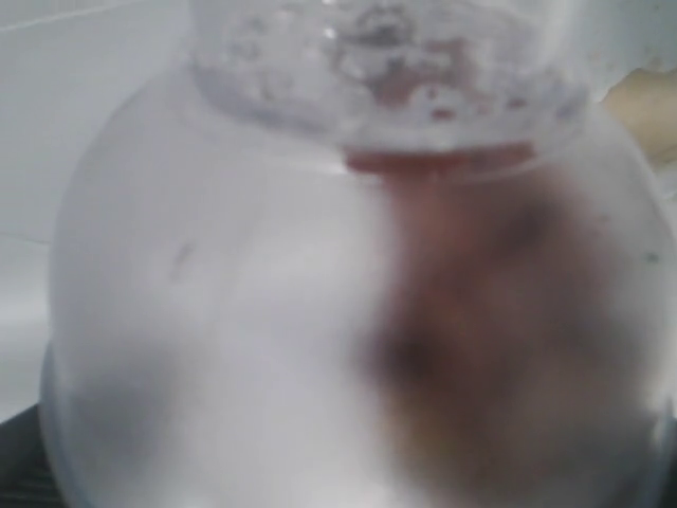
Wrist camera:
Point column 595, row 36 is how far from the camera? About 15.6in
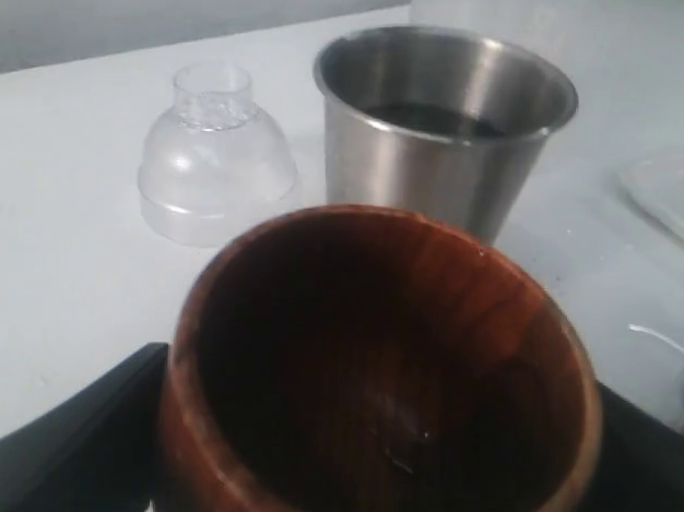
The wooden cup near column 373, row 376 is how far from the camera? About 5.1in
